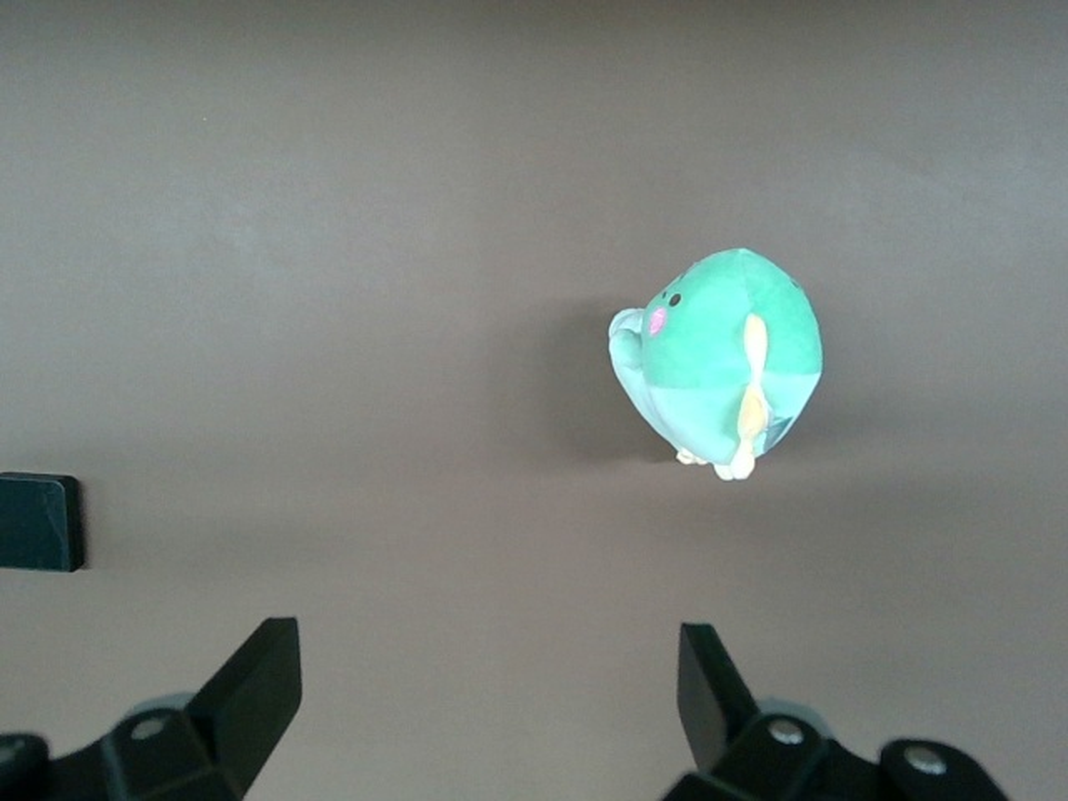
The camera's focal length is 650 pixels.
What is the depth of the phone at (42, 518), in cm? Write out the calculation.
Physical size ≈ 8.4 cm
Endpoints: (42, 474), (42, 569)
Size in pixels = 569 - 474 = 95 px
Depth = focal length * physical size / size in pixels = 650 * 8.4 / 95 = 57.5 cm
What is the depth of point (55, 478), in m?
0.548
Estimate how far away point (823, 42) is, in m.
0.489
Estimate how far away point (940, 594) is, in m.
0.545
